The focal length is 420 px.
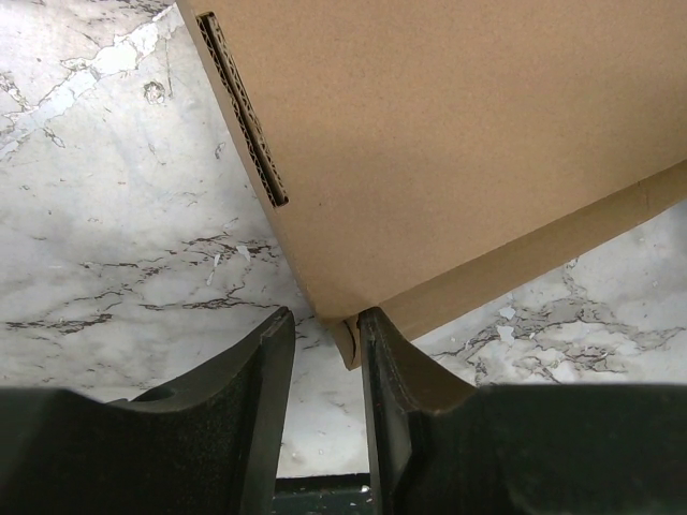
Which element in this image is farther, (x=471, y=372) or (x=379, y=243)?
(x=471, y=372)

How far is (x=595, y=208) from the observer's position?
0.542ft

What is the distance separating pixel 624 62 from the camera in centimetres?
13.4

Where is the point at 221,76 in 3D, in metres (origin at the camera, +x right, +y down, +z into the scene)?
(-0.034, -0.051, 0.114)

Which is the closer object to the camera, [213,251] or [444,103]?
[444,103]

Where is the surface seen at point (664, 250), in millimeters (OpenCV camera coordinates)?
(159, -6, 208)

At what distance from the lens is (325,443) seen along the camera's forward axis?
0.600 feet

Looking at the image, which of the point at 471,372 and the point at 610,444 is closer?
the point at 610,444

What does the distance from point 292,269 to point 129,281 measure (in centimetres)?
5.5

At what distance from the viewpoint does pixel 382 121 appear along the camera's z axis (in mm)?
120

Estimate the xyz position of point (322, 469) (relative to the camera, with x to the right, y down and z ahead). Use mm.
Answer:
(-11, 92, 187)

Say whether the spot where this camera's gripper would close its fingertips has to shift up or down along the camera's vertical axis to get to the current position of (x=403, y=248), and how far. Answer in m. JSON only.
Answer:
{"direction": "up", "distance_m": 0.023}

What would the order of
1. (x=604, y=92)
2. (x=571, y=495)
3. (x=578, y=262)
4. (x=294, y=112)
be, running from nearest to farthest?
(x=571, y=495) → (x=294, y=112) → (x=604, y=92) → (x=578, y=262)

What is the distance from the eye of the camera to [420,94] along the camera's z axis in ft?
0.40

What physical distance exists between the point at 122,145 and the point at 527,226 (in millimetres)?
133

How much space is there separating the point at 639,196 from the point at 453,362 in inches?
4.02

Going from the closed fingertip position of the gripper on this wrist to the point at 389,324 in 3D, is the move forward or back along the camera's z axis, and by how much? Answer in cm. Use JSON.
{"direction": "back", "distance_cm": 2.6}

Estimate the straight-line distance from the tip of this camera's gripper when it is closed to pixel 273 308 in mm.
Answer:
23

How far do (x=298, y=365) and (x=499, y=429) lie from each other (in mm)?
144

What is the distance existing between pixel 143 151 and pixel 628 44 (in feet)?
0.52

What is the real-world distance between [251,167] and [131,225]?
0.147 ft

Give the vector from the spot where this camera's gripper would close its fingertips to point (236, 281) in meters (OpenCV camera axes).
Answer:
(-0.033, -0.012, 0.003)

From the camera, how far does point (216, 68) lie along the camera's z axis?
4.55 inches

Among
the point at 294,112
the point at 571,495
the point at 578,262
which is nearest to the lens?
the point at 571,495

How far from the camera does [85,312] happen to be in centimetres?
14.1

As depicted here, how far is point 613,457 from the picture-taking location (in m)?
0.03

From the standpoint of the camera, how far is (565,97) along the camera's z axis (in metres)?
0.13
